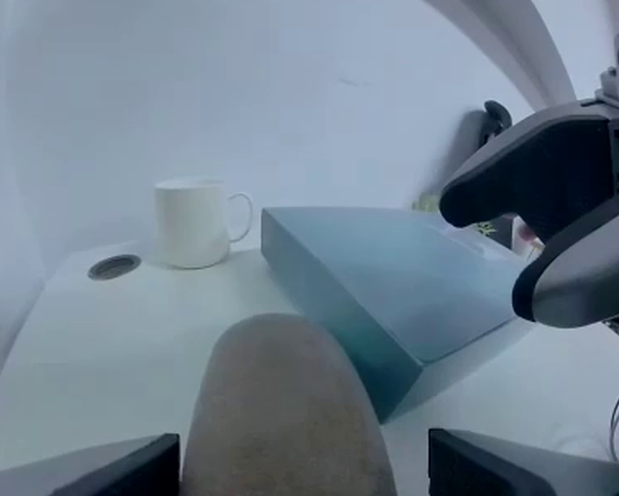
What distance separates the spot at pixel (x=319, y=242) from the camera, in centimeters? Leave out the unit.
22.2
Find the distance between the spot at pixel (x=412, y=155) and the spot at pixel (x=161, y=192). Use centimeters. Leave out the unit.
61.1
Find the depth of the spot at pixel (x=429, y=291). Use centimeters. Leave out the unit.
16.5
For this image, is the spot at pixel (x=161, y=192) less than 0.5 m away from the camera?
Yes
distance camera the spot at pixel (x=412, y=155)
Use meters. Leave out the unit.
0.648
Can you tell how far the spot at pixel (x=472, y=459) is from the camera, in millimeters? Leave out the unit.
48
